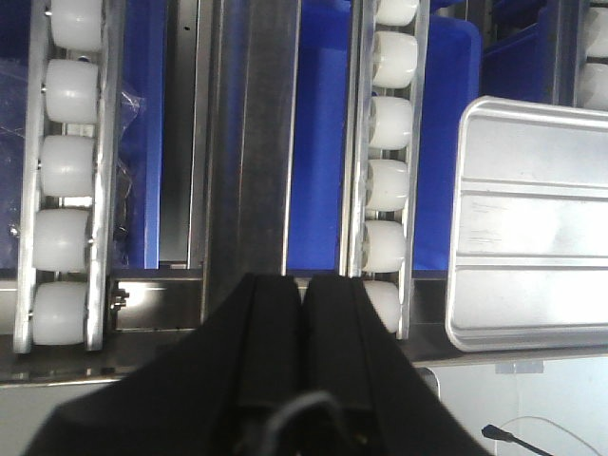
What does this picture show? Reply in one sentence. It shows a close view of a roller rack with metal rails and blue surfaces, with a dark gripper at the bottom of the frame.
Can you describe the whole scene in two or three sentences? Metal rails fitted with rows of white rollers run up the picture, with bright blue surfaces behind and between them. A pale ribbed panel with rounded corners sits at the right, and a thin dark cable lies on a light surface at the lower right. The dark gripper reaches in from the bottom edge.
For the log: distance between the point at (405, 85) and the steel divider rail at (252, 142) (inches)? 3.6
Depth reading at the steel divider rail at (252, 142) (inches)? 9.6
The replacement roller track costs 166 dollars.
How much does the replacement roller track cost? The replacement roller track costs 166 dollars.
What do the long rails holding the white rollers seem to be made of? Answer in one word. Metal
